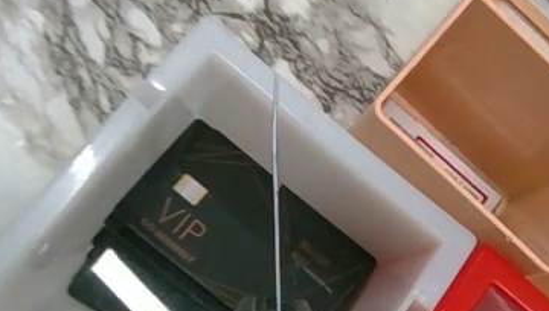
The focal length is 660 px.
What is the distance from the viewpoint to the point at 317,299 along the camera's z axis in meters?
0.259

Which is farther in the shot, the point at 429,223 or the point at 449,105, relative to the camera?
the point at 449,105

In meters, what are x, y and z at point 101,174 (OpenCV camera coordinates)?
(-0.053, 0.006, 0.207)

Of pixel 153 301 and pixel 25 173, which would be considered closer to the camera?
pixel 153 301

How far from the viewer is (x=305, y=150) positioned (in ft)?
0.762

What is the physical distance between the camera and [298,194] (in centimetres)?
27.0

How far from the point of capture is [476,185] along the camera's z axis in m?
0.298

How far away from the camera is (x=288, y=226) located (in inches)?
10.48

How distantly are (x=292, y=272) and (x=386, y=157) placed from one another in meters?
0.064

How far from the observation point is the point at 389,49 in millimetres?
326

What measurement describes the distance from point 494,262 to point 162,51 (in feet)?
0.562

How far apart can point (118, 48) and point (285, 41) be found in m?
0.076

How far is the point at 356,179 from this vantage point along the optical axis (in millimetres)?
225

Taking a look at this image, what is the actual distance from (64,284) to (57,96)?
0.082 m

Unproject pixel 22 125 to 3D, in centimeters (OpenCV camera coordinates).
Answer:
(-10.5, -1.2, 28.3)

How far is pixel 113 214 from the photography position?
252mm

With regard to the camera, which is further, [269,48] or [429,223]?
[269,48]

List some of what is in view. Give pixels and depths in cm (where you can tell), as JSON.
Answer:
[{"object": "thin card", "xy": [276, 185]}, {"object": "white plastic bin", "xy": [22, 270], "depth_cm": 20.0}]
